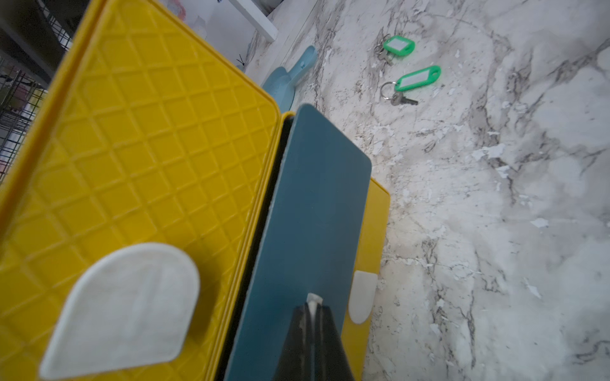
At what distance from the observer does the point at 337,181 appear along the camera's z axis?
13.6 centimetres

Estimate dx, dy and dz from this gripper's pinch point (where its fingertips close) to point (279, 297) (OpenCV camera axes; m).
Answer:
(-0.015, -0.002, 0.012)

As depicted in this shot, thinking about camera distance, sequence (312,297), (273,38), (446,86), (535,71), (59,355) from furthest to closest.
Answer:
(273,38) > (446,86) > (535,71) > (312,297) > (59,355)

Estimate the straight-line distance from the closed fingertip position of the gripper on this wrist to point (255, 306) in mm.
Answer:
25

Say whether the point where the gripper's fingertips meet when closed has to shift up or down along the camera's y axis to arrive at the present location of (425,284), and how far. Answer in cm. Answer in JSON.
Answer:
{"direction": "down", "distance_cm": 2.0}

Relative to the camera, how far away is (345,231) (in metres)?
0.14

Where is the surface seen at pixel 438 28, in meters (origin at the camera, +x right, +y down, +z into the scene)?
(0.148, -0.176, 0.242)

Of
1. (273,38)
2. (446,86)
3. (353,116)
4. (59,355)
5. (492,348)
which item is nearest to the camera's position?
(59,355)

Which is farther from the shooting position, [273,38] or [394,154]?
[273,38]

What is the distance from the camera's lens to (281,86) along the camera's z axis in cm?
43.3

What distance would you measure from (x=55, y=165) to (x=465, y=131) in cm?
25.5

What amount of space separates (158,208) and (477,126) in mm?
238

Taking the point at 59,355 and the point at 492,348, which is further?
the point at 492,348

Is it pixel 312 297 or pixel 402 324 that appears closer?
pixel 312 297

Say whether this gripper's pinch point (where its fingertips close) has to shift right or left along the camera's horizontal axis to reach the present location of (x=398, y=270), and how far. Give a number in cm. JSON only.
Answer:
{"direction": "right", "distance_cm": 8.2}

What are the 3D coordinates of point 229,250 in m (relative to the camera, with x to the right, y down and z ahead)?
(-0.035, 0.024, 0.097)

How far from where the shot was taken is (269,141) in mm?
107

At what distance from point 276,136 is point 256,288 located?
70mm

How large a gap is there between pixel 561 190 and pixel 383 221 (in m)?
0.12

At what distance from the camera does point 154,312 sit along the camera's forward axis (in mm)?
71

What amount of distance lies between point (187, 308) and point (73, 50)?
82 mm

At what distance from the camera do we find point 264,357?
0.10m

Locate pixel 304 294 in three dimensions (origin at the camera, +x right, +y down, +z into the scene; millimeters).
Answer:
(-2, 52, 118)

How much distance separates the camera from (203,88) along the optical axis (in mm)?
85

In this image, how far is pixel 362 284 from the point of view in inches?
6.89

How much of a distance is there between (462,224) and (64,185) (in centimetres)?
22.6

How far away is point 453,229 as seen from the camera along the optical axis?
0.18 metres
